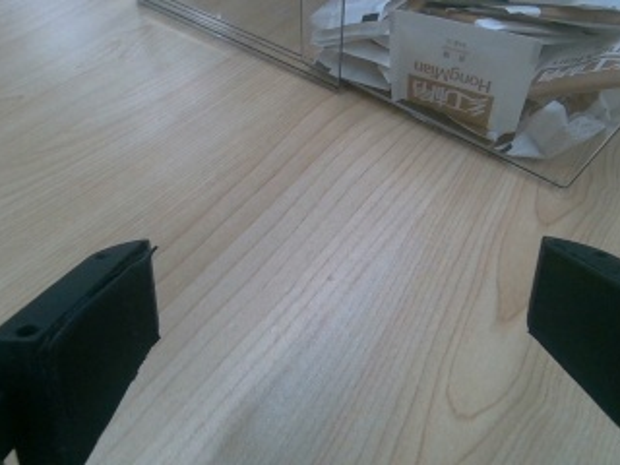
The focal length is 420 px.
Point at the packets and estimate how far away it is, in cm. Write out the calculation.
Location: (460, 66)
Edges: (389, 62), (525, 93)
Apparent size = sqrt((525 - 389)^2 + (93 - 62)^2) = 139 px
Physical size: about 6.6 cm
Depth = focal length * physical size / apparent size = 420 * 6.6 / 139 = 19.9 cm
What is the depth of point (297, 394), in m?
0.15
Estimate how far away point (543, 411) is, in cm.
14.5
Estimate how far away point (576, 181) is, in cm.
20.6
